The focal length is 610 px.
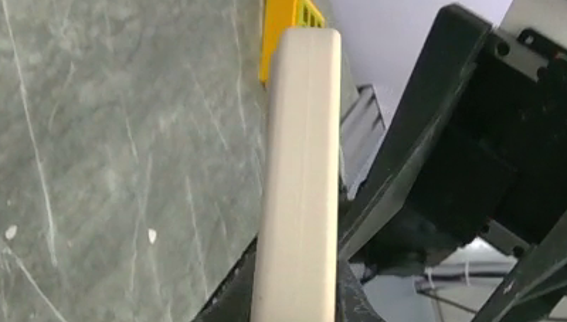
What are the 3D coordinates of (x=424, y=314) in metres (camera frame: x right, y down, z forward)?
(0.215, 0.232, 0.905)

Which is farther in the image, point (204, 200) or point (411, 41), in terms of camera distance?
point (411, 41)

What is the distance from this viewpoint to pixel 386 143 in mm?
248

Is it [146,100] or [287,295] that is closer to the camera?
[287,295]

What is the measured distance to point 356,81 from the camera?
2.658 feet

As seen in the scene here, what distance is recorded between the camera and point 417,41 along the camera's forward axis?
76.4 cm

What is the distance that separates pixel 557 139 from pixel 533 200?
3.1cm

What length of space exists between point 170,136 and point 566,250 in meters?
0.30

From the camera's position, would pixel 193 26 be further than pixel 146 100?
Yes

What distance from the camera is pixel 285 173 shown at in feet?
0.34

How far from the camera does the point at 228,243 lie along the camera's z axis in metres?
0.49

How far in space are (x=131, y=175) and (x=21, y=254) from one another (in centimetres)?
9.6

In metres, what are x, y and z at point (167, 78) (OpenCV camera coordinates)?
(-0.082, -0.059, 0.454)

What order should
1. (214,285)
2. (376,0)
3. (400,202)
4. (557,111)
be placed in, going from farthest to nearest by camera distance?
(376,0), (214,285), (400,202), (557,111)

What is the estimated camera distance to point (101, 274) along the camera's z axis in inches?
14.71

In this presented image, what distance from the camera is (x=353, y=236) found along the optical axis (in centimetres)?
23.9

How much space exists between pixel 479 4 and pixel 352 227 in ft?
1.83

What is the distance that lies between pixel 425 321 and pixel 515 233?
68.2cm

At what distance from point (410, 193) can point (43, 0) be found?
23.7 centimetres

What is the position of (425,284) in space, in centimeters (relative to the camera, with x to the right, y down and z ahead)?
(21.3, 18.4, 89.1)

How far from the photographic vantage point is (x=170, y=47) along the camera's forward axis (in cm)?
46.1

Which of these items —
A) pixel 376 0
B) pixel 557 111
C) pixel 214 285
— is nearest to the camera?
pixel 557 111

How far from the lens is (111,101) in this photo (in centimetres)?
40.2
